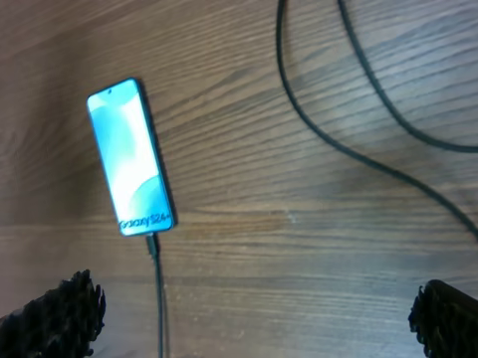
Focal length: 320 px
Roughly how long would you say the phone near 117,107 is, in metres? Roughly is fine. 0.16 metres
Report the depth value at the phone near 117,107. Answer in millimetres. 333 millimetres
